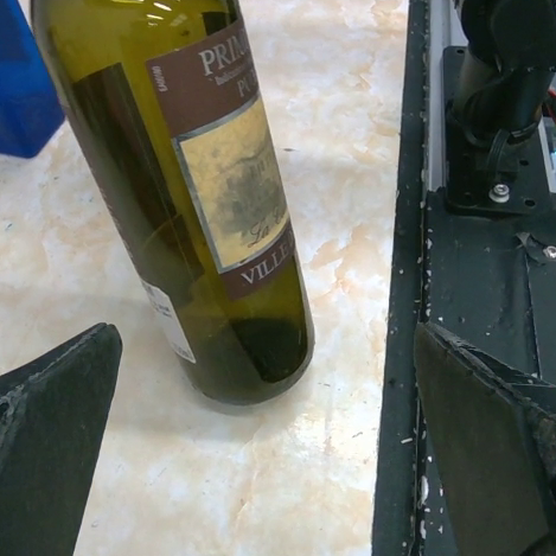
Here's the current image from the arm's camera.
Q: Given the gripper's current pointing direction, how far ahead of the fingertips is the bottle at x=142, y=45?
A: Around 78 millimeters
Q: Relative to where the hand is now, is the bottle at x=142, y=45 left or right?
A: Left
